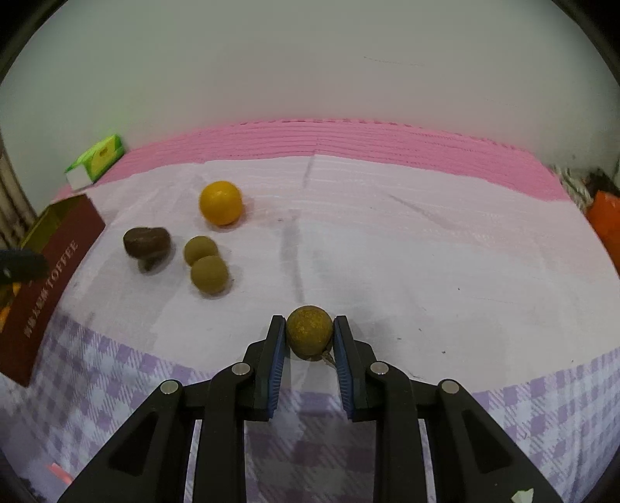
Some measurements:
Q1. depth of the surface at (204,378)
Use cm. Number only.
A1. 11.1

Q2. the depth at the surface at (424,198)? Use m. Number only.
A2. 0.205

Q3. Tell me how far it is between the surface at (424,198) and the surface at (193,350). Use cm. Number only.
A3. 22.8

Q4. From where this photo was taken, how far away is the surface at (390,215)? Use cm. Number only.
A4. 18.9

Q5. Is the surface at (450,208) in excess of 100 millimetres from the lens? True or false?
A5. true

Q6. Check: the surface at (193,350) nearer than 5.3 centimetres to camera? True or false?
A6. false

